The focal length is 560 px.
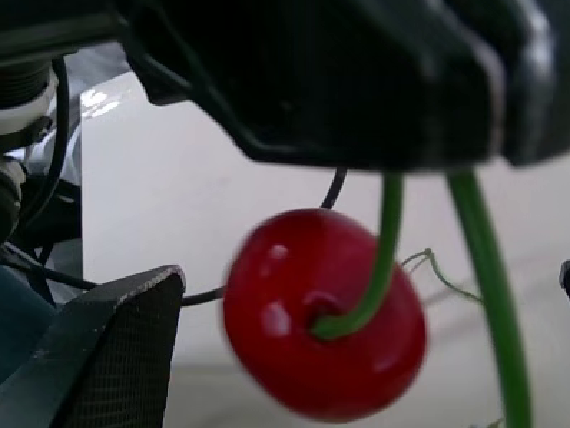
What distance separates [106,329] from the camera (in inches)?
2.73

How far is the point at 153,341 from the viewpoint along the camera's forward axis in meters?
0.083

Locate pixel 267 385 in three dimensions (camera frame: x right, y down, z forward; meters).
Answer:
(-0.003, 0.027, 0.089)

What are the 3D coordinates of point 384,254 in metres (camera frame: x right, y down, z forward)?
(0.014, 0.005, 0.076)

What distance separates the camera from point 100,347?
0.067 meters

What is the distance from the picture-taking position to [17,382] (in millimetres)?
63

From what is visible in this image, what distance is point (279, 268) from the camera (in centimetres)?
8.3

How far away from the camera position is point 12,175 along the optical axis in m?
0.270

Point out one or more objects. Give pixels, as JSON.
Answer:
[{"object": "forked green stem", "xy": [491, 308]}]

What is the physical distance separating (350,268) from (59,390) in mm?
40

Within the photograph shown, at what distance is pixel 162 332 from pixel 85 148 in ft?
1.587

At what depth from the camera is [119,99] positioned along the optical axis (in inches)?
23.48

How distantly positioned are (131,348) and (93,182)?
17.35 inches

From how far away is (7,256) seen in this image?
33.6 cm
